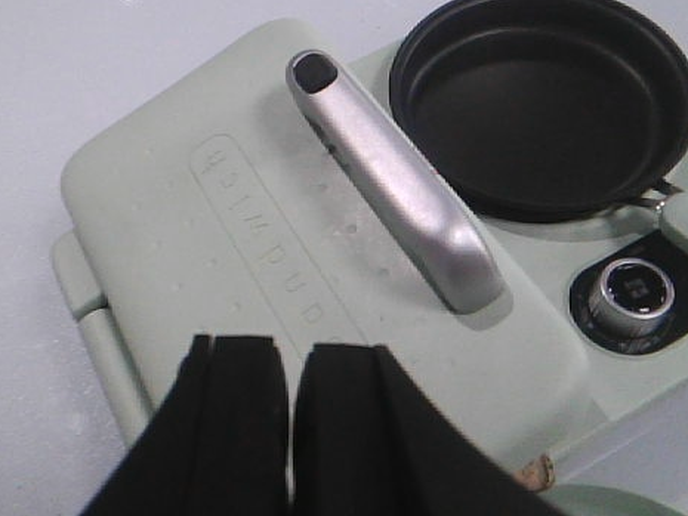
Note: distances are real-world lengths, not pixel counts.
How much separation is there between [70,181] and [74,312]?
0.232ft

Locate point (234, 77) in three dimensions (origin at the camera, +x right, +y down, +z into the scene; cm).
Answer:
(-5.7, -9.4, 37.3)

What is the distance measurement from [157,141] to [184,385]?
0.291m

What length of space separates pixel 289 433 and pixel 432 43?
372mm

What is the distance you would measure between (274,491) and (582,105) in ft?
1.298

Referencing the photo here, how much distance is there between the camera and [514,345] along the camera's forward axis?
282mm

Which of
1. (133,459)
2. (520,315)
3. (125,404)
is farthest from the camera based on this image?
(125,404)

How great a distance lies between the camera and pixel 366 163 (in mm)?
290

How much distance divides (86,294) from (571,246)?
0.247 metres

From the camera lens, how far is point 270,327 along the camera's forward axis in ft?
1.022

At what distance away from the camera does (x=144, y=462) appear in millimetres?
82

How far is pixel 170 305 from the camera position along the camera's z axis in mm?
328

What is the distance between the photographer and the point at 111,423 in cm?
40.7

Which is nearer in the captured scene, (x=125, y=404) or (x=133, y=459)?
(x=133, y=459)

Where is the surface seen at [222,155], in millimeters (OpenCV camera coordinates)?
(-60, -51, 354)

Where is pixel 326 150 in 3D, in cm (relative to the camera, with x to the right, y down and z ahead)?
(-0.8, -5.1, 34.0)

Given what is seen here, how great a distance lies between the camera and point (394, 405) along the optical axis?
95 millimetres

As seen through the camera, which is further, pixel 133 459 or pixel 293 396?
pixel 293 396

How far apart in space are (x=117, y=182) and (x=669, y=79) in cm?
30.9

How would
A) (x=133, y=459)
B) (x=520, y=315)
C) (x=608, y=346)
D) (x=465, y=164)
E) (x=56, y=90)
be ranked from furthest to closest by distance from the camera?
(x=56, y=90) > (x=465, y=164) > (x=608, y=346) > (x=520, y=315) > (x=133, y=459)

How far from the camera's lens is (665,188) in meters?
0.389

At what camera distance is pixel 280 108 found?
357 millimetres
